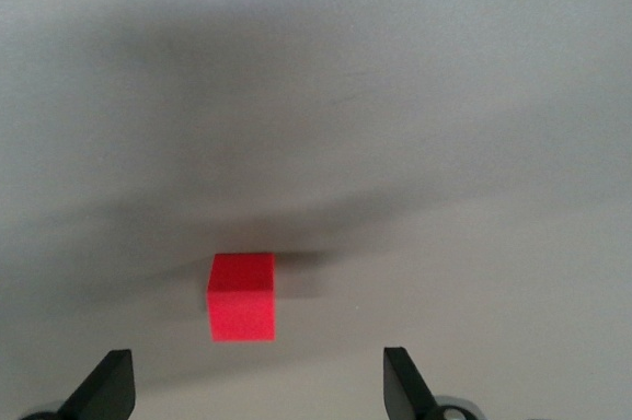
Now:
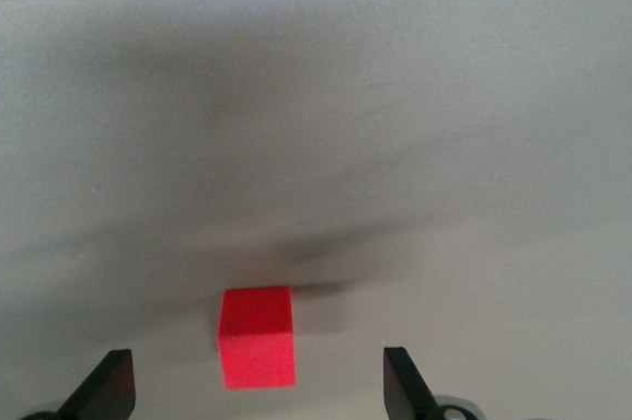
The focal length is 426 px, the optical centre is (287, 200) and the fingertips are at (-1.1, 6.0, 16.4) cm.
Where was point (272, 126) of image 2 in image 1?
[262, 107]
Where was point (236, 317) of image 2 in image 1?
[224, 279]
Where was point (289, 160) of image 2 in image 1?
[277, 138]
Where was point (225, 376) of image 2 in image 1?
[212, 330]
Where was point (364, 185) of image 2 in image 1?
[348, 164]
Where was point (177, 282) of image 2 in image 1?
[172, 246]
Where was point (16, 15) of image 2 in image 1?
out of view
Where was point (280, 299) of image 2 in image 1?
[267, 264]
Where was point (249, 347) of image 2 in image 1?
[235, 304]
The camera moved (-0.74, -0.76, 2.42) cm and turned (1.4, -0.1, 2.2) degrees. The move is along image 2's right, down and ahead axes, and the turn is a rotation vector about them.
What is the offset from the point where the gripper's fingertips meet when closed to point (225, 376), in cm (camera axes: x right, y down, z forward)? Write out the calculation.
In image 1: (212, 330)
Lens distortion: small
Corrected for the turn = (212, 330) rotated by (-1.4, 0.1, -2.2) degrees = (217, 344)
Disparity in y = 344 - 376 = -32 px
Pixels from centre = 344 - 200 = 144 px
Depth = (focal length * move down - pixels from centre * move ahead) / disparity = (426 * (-0.76) - 144 * 2.42) / (-32) = (-323.76 - 348.48) / (-32) = -672.24 / (-32) = 21.0 cm
Right of the camera = (x - centre x) * depth / focal length = (225 - 287) * 21.0 / 426 = -3.1 cm
Down from the camera = (y - centre y) * depth / focal length = (376 - 200) * 21.0 / 426 = 8.7 cm
Offset = (right, down, depth) - fingertips = (-3.1, 8.7, 21.0) - (-1.1, 6.0, 16.4) = (-2.0, 2.7, 4.6) cm
Between the fingers? no
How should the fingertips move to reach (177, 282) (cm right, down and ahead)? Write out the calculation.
In image 1: (172, 246)
Lens distortion: small
Corrected for the turn = (172, 246) rotated by (-1.4, 0.1, -2.2) degrees = (175, 261)
Disparity in y = 261 - 282 = -21 px
Pixels from centre = 261 - 200 = 61 px
Depth = (focal length * move down - pixels from centre * move ahead) / disparity = (426 * (-0.76) - 61 * 2.42) / (-21) = (-323.76 - 147.62) / (-21) = -471.38 / (-21) = 22.4 cm
Right of the camera = (x - centre x) * depth / focal length = (177 - 287) * 22.4 / 426 = -5.8 cm
Down from the camera = (y - centre y) * depth / focal length = (282 - 200) * 22.4 / 426 = 4.3 cm
Offset = (right, down, depth) - fingertips = (-5.8, 4.3, 22.4) - (-1.1, 6.0, 16.4) = (-4.7, -1.7, 6.0) cm
Between the fingers? no
